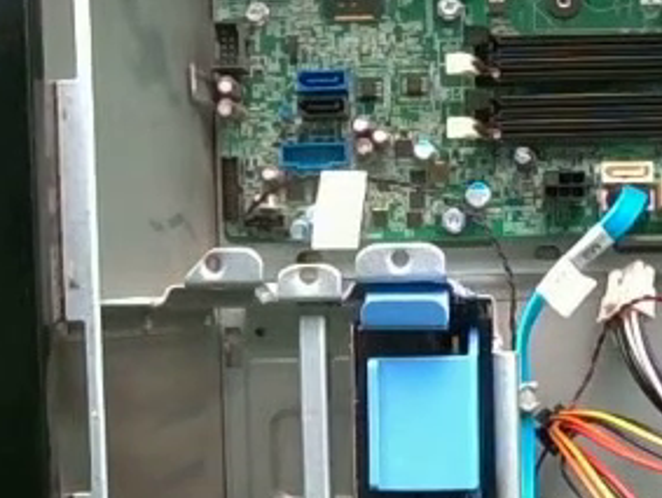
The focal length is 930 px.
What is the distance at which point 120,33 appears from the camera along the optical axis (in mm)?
262

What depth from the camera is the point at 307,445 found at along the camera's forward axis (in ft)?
0.603

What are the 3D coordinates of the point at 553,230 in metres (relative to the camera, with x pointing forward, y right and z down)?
(0.309, 0.075, -0.007)

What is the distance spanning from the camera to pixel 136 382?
0.856ft

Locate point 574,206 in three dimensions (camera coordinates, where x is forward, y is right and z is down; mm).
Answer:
(308, 82, -15)

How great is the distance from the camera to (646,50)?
303 millimetres

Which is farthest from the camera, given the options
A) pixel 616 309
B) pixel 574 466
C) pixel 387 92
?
pixel 387 92

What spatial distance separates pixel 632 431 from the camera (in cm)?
25.0

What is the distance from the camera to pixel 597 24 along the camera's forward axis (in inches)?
12.22

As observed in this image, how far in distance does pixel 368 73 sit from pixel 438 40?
0.086ft

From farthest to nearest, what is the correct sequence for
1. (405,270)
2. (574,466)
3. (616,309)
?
(616,309)
(574,466)
(405,270)

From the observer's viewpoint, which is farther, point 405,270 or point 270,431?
point 270,431

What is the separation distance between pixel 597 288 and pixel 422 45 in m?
0.103

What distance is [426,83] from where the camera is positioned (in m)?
0.318

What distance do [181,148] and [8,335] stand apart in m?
0.136

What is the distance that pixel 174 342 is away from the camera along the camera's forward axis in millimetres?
292

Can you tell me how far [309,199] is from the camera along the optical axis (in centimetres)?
32.5

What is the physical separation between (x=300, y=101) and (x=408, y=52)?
4.0 centimetres

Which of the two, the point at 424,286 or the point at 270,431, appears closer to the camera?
the point at 424,286

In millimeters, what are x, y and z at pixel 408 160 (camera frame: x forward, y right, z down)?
(319, 27, -30)

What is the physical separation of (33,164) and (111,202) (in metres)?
0.072

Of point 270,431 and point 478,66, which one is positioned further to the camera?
point 270,431

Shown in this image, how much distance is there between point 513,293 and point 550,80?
0.074 metres
